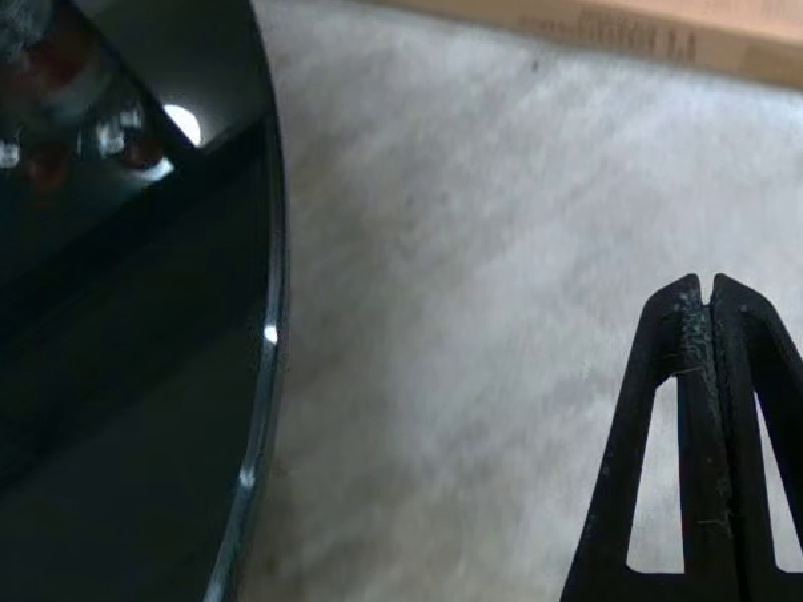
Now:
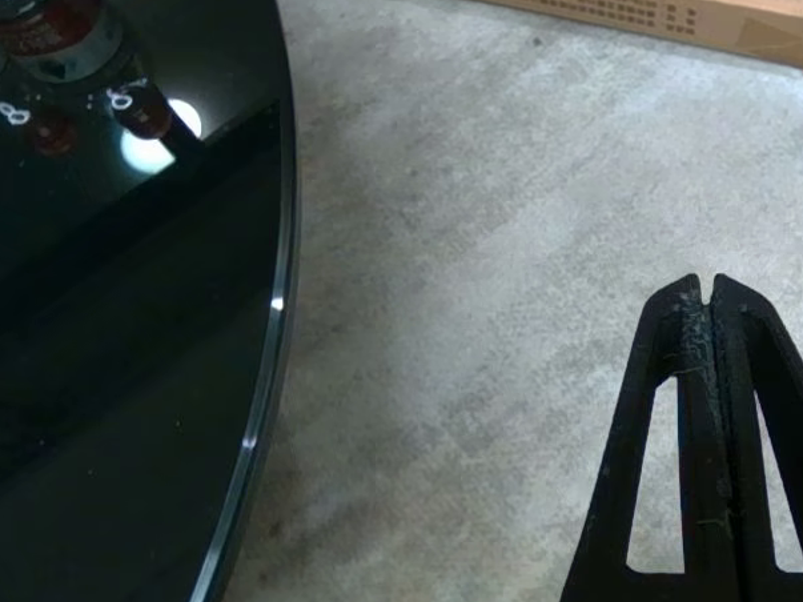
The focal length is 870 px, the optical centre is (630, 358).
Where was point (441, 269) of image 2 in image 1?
[438, 299]
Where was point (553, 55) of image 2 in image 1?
[552, 79]
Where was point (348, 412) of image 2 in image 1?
[344, 445]
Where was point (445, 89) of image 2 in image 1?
[443, 114]
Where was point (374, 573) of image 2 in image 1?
out of view
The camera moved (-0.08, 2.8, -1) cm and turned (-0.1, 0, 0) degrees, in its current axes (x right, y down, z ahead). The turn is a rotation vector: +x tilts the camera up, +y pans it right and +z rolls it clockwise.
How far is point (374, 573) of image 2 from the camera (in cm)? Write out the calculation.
In image 1: out of view, so can't triangulate
Depth ~ 71.2 cm
